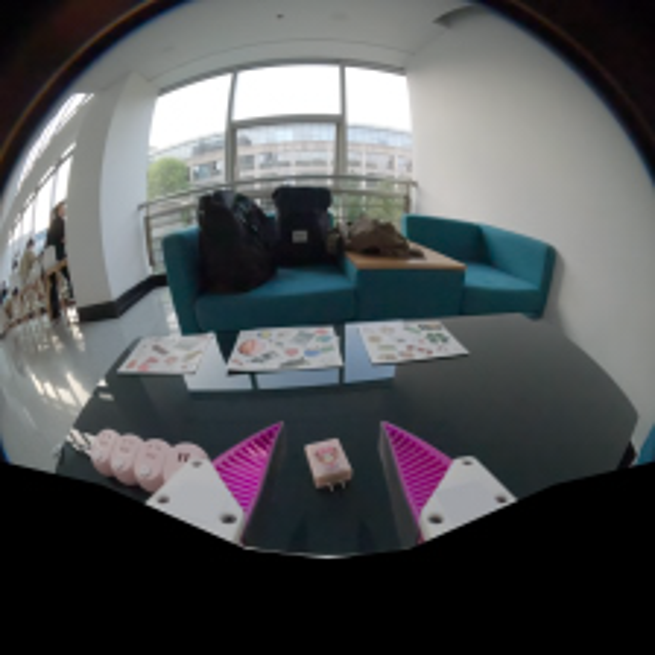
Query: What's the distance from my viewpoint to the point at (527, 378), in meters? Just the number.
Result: 0.371
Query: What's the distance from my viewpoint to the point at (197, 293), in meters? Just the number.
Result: 0.863
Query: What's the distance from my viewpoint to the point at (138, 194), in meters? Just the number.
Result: 2.048
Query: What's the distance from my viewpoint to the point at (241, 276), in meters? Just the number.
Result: 0.853
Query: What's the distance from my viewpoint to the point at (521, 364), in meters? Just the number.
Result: 0.413
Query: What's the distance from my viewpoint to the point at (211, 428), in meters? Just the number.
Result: 0.307
